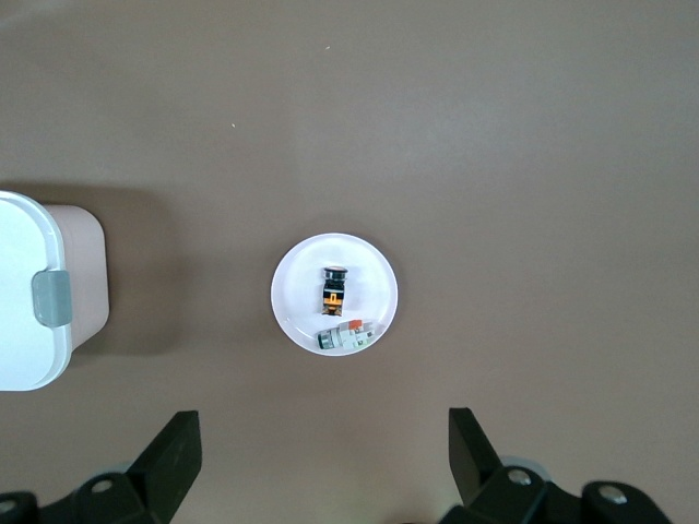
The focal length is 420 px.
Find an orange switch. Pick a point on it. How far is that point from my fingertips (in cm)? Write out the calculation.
Where the fingertips would meet: at (324, 417), depth ≈ 16.4 cm
Orange switch: at (333, 289), depth ≈ 59.5 cm
Forward = object depth − fingertip depth = 59.5 − 16.4 = 43.1 cm
Right of the fingertips ≈ -1.5 cm
Down from the fingertips ≈ -2.3 cm
Straight-line distance = √(forward² + right² + down²) = √(43.1² + (-1.5)² + (-2.3)²) = 43.2 cm
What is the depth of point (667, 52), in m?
0.563
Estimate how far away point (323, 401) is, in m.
0.663
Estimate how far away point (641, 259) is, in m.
0.613
